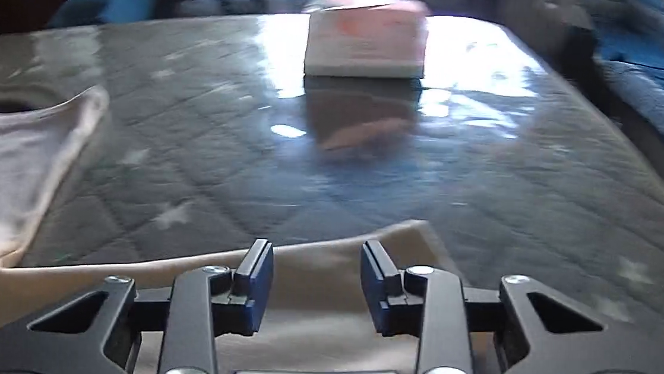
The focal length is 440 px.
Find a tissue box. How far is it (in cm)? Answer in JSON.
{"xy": [360, 33], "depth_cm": 38.1}
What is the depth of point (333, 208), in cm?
24.9
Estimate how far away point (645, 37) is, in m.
1.67
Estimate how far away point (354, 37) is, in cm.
38.1
